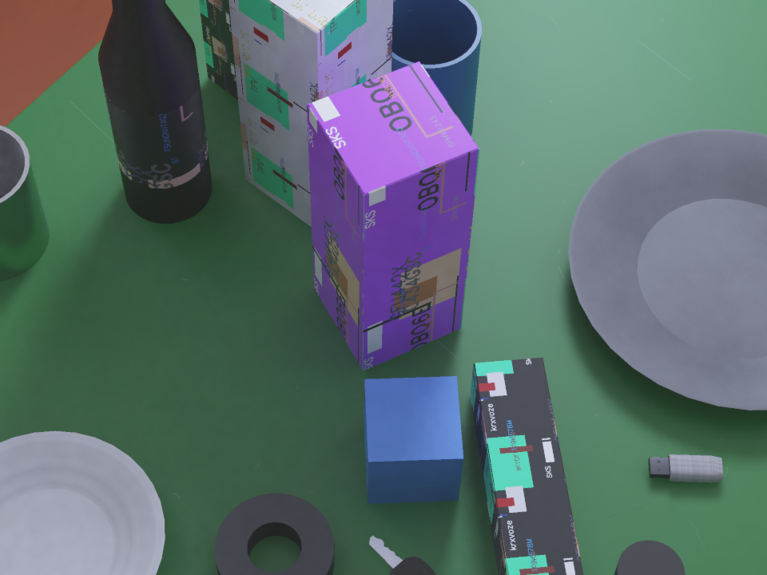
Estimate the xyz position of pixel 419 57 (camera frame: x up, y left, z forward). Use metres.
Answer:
(0.161, -0.025, 1.146)

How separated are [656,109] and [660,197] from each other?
85 millimetres

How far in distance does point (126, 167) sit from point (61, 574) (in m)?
0.270

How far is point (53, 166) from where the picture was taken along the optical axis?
1.135m

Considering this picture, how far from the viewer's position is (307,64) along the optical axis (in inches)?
38.07

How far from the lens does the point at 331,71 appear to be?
0.979 meters

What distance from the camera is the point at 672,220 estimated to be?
111.1 centimetres

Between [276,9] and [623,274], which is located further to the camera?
[623,274]

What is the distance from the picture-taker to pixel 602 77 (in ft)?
3.890

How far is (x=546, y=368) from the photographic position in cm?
105.1

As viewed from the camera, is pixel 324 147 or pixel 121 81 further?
pixel 121 81

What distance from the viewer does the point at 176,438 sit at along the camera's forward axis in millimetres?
1020

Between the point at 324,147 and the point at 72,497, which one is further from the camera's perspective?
the point at 72,497

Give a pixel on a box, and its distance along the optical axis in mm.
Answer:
[391, 212], 916 mm

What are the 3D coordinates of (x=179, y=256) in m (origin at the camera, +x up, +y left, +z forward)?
(0.021, 0.136, 1.095)

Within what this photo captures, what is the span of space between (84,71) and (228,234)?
7.12 inches

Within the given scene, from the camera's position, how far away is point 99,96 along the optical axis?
1170 mm

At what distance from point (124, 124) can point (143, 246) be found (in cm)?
10.4
